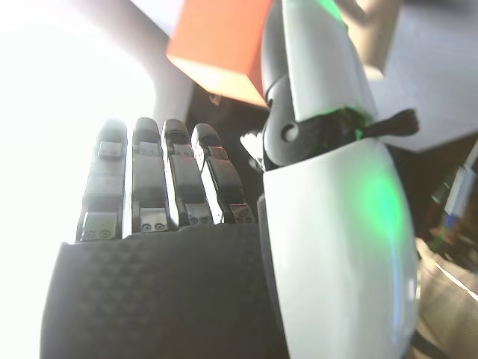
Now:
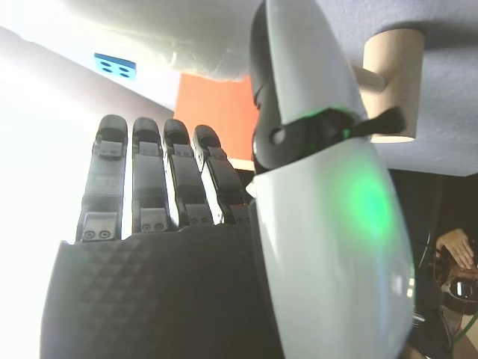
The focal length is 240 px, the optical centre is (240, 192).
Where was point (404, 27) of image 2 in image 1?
out of view
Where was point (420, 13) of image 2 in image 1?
out of view
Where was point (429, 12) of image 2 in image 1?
out of view
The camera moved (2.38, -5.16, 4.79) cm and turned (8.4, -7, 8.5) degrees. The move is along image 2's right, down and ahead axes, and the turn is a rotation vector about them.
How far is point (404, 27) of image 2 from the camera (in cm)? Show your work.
Match in image 1: out of view, so can't triangulate
Depth by eye ≈ 15.3 cm
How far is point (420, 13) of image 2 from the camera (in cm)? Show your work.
Match in image 1: out of view, so can't triangulate
Depth by eye ≈ 13.9 cm
